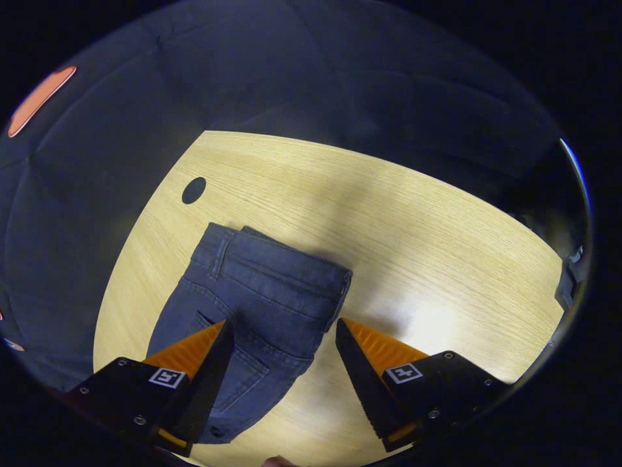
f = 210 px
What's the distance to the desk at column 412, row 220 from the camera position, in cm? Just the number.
20.6
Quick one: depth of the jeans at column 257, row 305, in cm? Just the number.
18.8
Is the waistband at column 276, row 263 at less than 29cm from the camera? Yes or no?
Yes.
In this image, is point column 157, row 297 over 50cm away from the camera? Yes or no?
No.
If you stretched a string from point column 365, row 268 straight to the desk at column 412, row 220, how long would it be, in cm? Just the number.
7.8
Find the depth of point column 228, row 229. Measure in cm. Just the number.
22.6
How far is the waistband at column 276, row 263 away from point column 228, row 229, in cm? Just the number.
7.8
